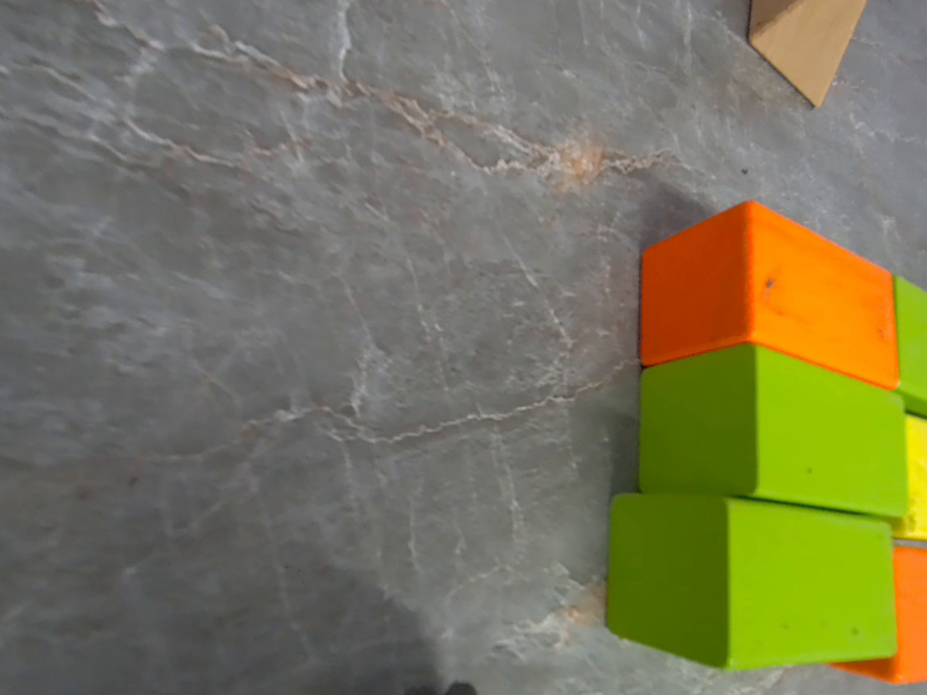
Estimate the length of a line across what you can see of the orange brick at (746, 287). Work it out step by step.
Actual size ≈ 6.3 cm
Endpoints: (642, 278), (893, 302)
Size in the image = sqrt((893 - 642)^2 + (302 - 278)^2) = 252 px
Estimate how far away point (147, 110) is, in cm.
8.9
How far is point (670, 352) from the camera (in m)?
0.126
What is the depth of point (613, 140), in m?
0.138
